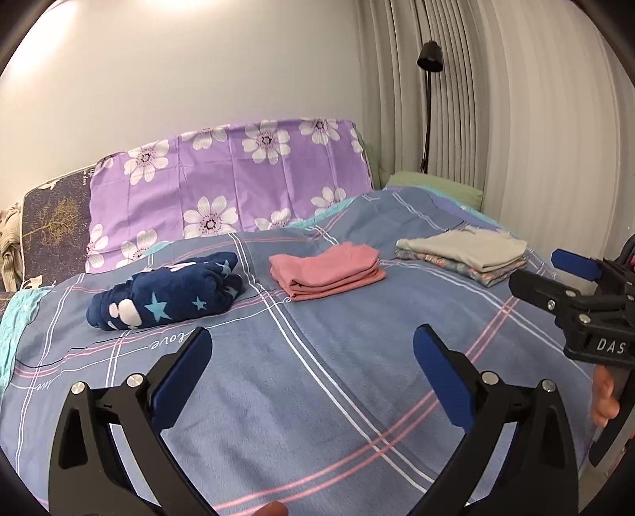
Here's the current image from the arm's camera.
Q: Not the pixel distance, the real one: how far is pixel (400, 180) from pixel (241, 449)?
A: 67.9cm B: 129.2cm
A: B
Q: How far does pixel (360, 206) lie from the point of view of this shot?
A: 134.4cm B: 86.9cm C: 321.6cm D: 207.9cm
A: B
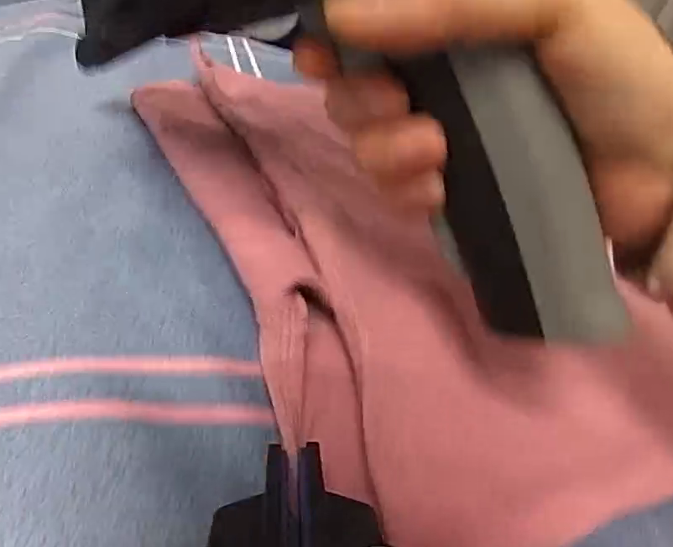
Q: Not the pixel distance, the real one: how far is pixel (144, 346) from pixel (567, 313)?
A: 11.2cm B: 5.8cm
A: A
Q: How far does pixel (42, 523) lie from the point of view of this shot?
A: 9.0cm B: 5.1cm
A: A
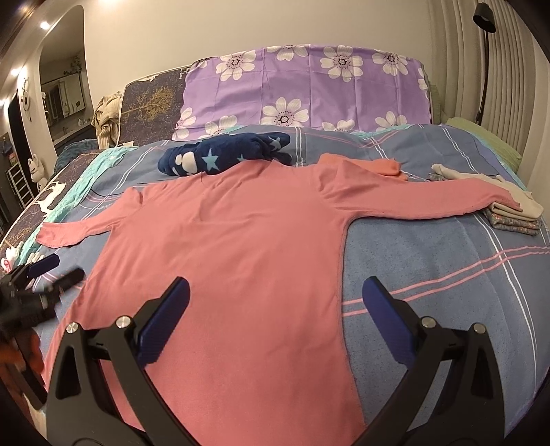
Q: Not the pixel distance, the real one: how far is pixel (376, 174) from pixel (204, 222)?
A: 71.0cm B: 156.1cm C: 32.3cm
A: C
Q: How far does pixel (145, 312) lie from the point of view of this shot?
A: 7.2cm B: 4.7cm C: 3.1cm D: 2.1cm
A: A
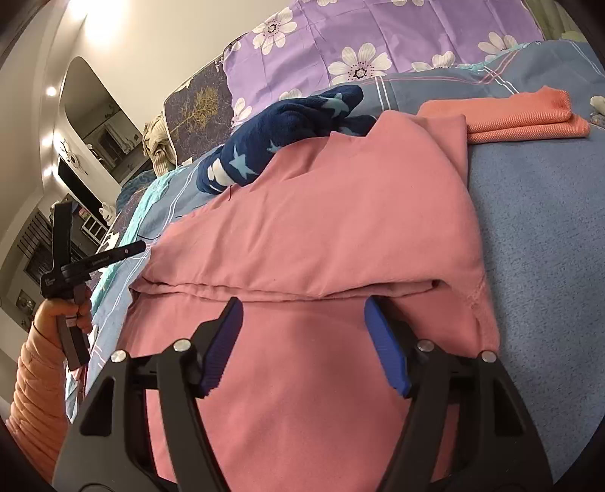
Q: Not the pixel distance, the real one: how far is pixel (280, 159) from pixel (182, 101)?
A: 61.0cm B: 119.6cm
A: B
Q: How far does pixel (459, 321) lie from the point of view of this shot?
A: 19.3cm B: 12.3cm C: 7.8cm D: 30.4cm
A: C
